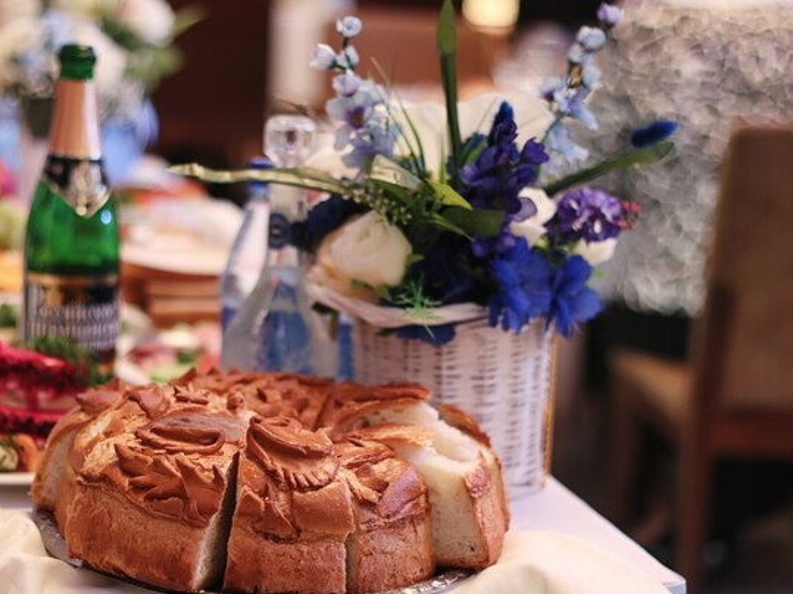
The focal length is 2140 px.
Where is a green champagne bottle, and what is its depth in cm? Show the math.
Position in the image: (72, 224)
Edge pixels: (72, 44), (102, 371)
Span in pixels = sqrt((102 - 72)^2 + (371 - 44)^2) = 328 px
True span ≈ 26.7 cm
Distance = focal length * true span / span in pixels = 2140 * 26.7 / 328 = 174.2 cm
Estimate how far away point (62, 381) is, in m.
1.575
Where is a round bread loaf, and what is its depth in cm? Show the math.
Position in the image: (269, 487)
Edge pixels: (36, 478), (503, 496)
Span in pixels = sqrt((503 - 36)^2 + (496 - 478)^2) = 467 px
True span ≈ 29.3 cm
Distance = focal length * true span / span in pixels = 2140 * 29.3 / 467 = 134.3 cm
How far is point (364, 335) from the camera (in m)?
1.616
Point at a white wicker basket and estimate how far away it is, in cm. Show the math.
Position in the image: (478, 385)
Edge pixels: (356, 319), (552, 427)
Span in pixels = sqrt((552 - 356)^2 + (427 - 319)^2) = 224 px
True span ≈ 16.7 cm
Distance = focal length * true span / span in pixels = 2140 * 16.7 / 224 = 159.5 cm
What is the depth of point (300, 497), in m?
1.307
